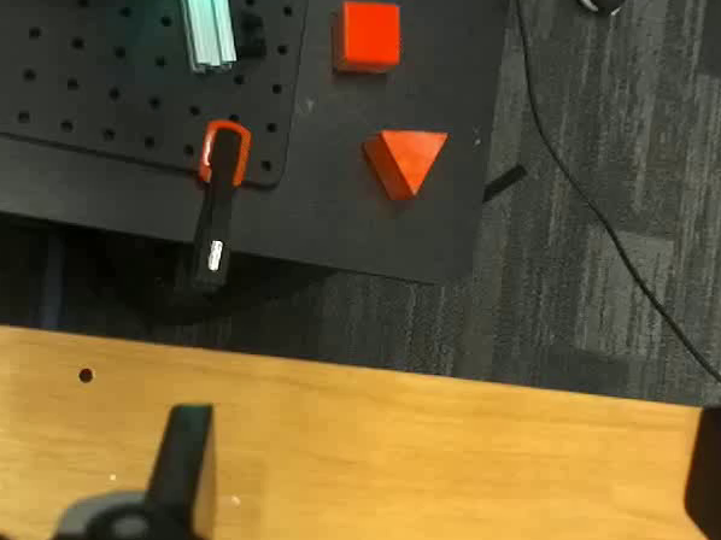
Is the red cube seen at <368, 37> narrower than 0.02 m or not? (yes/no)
no
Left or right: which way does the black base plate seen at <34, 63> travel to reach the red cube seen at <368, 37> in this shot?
right
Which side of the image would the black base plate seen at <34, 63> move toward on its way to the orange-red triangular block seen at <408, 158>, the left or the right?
right
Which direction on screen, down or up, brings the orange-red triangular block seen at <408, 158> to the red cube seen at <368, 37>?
up
